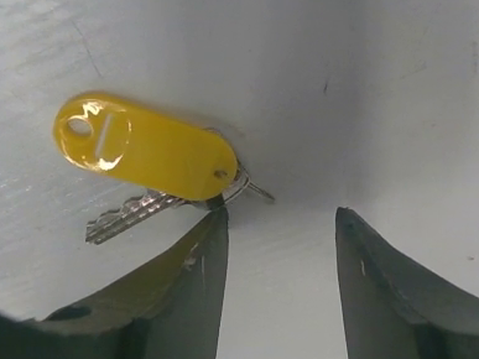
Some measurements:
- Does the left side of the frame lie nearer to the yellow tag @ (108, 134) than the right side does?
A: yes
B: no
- A: yes
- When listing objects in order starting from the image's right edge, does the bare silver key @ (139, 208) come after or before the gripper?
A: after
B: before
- A: after
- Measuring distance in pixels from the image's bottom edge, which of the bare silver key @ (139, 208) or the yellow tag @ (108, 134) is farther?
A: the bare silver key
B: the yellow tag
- B: the yellow tag
